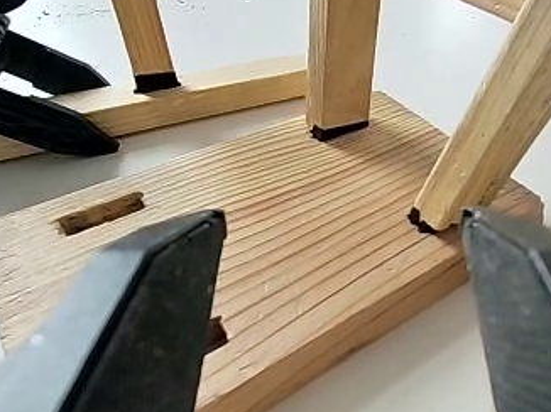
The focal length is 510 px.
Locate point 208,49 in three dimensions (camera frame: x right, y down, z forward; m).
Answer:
(-0.050, -0.119, 0.403)

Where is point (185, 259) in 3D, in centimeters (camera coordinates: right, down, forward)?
(-1.4, 0.9, 8.8)

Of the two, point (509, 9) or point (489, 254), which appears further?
point (509, 9)

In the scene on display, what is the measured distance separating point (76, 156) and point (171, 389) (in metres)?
0.254

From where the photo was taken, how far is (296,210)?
228 mm

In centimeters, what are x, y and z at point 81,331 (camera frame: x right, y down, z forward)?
(-2.3, 1.5, 6.8)

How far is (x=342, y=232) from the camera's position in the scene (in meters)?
0.216

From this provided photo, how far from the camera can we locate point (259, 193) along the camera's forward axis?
0.783ft

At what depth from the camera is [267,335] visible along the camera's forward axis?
0.183 m

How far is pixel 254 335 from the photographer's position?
18.3 cm

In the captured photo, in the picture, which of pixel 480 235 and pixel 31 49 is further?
pixel 31 49

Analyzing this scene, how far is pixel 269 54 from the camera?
0.396m

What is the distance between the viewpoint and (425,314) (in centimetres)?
21.2

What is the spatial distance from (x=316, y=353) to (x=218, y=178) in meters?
0.101

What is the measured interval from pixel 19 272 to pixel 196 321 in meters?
0.149

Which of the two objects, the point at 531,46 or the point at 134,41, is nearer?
the point at 531,46

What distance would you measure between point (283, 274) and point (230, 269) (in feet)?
0.067

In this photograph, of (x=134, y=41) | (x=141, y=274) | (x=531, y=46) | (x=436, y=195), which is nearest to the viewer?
(x=141, y=274)

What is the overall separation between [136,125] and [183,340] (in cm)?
25.3

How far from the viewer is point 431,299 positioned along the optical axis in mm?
210

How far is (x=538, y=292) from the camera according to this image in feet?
0.212

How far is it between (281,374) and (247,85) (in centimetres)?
20.4

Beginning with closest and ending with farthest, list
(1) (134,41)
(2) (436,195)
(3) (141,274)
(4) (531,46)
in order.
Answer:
(3) (141,274), (4) (531,46), (2) (436,195), (1) (134,41)
